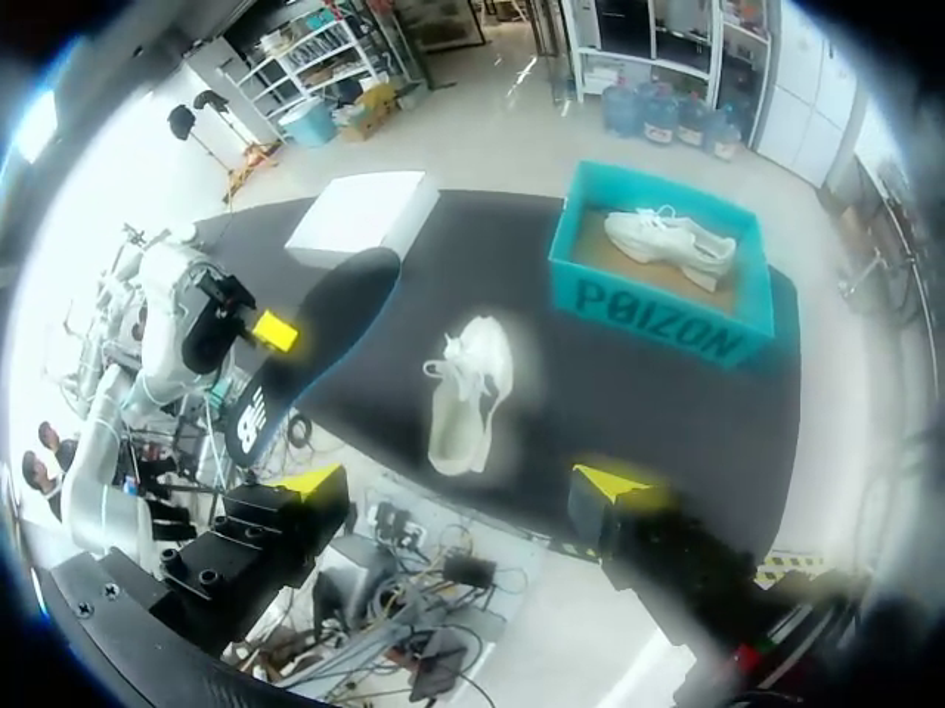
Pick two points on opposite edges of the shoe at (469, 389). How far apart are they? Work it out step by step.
Real span ≈ 25.9 cm
Edges: (466, 327), (473, 471)
Span in the image = √((473 − 466)² + (471 − 327)²) = 144 px
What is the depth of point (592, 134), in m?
1.74
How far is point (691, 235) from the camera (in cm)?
43.7
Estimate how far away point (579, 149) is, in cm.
171.7
